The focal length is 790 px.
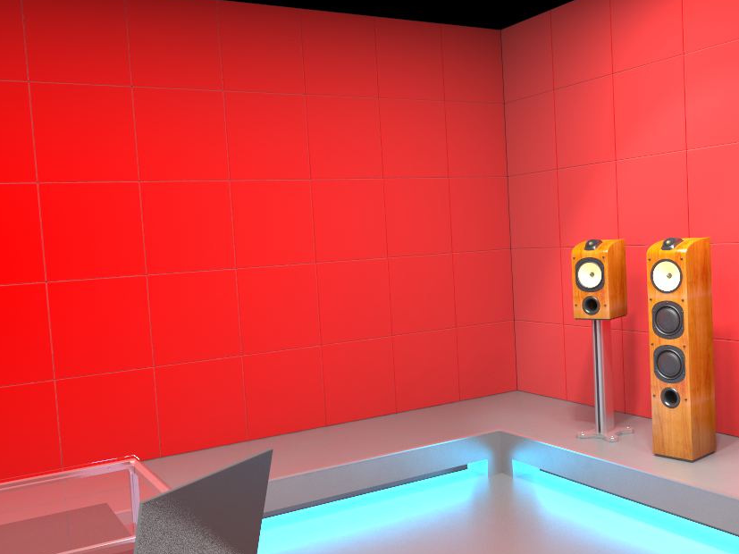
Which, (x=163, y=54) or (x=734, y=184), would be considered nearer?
(x=734, y=184)

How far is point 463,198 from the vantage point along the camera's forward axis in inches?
209

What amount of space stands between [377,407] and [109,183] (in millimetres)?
2088

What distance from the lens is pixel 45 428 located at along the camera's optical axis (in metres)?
4.06

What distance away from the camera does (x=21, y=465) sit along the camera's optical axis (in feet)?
13.2

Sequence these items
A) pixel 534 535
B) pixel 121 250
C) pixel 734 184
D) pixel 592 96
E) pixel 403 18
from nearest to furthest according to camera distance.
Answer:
pixel 534 535 < pixel 734 184 < pixel 121 250 < pixel 592 96 < pixel 403 18

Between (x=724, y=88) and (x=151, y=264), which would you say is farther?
(x=151, y=264)

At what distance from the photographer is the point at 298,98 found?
15.5ft

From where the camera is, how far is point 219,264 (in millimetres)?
4491

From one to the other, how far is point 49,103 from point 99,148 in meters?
0.32

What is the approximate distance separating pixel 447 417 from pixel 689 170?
6.58ft

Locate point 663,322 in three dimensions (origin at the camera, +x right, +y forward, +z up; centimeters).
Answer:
(138, 368, -21)

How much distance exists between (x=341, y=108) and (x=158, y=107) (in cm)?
111

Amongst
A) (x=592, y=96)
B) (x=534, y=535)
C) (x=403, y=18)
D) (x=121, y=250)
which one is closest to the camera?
(x=534, y=535)

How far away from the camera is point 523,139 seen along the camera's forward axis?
531cm

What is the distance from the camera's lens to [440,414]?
4964mm

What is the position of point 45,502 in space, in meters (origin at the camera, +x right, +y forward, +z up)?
(-0.91, 2.24, -0.63)

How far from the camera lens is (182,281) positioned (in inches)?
173

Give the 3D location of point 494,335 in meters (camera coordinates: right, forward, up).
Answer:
(0.87, 5.44, -0.40)

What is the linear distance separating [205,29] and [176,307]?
5.06 ft

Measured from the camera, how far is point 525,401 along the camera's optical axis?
5.17 meters

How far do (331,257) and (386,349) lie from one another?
2.29 feet

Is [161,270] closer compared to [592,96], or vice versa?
[161,270]
